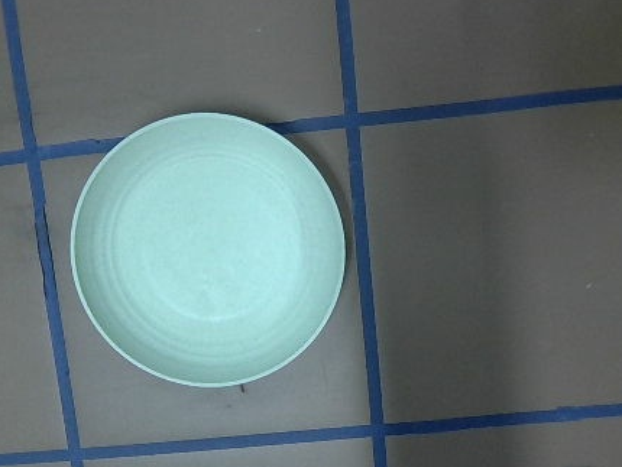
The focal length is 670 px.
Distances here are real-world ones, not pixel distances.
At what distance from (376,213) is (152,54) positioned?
8.00 inches

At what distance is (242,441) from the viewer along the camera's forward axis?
0.527 m

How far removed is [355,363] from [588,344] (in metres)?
0.177

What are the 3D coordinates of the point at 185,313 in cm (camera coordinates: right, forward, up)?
(-9.6, 51.3, -6.1)

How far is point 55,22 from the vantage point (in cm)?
49.4

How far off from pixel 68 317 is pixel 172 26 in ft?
0.773

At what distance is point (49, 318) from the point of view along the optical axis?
520 mm

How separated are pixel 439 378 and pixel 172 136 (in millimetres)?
272

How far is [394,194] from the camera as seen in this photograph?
50.2cm

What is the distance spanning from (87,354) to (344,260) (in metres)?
0.217

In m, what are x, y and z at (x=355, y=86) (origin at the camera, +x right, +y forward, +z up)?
(0.032, 0.494, 0.108)

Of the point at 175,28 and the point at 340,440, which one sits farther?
the point at 340,440

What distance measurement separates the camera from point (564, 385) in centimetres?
51.5

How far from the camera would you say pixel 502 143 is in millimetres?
496

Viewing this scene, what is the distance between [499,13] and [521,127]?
83mm

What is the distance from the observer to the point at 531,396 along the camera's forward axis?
20.36 inches

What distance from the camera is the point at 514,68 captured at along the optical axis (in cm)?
49.0

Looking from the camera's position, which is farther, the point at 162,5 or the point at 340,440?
the point at 340,440

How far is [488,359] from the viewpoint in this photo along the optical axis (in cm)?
51.5

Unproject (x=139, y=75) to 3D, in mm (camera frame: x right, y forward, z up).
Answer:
(-127, 497, 117)
